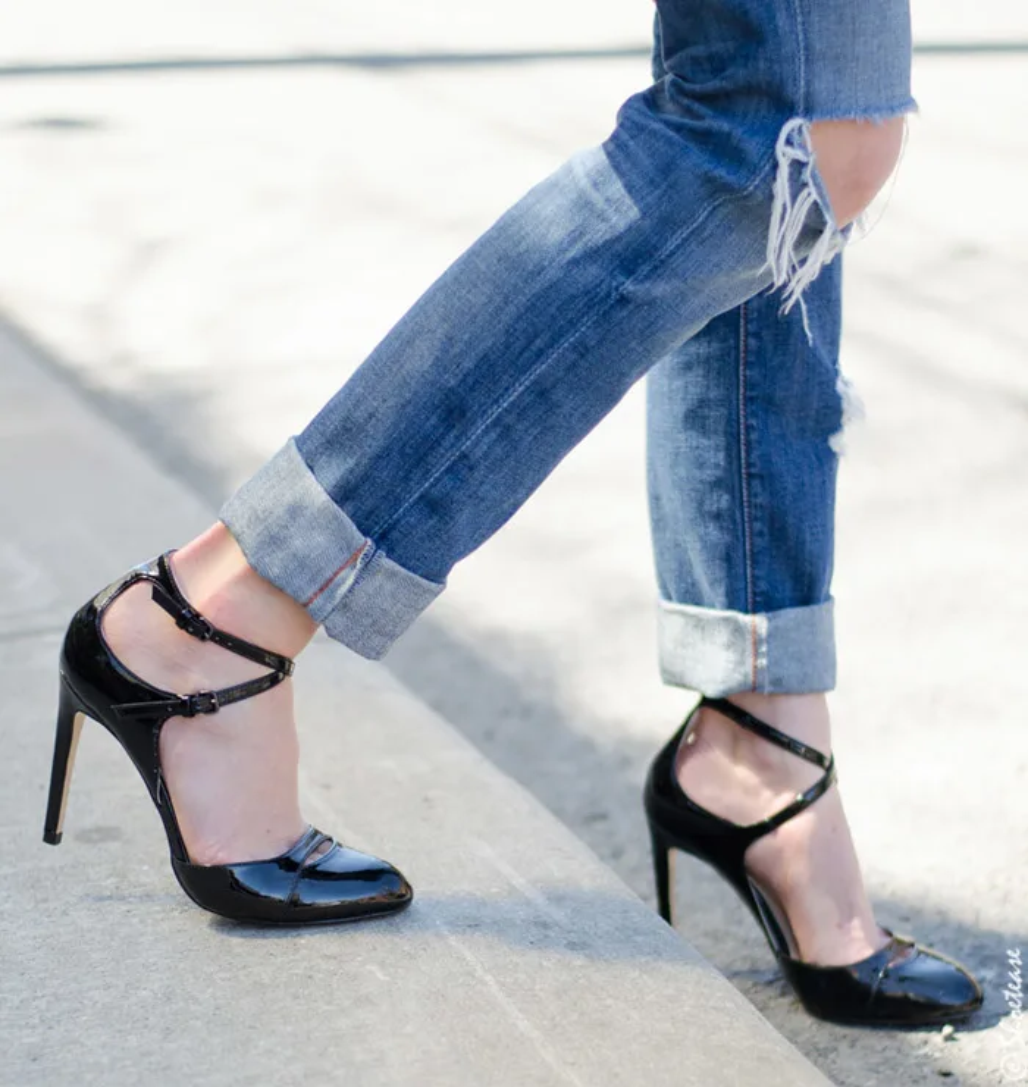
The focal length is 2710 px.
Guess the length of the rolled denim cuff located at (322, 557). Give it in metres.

0.12 m.

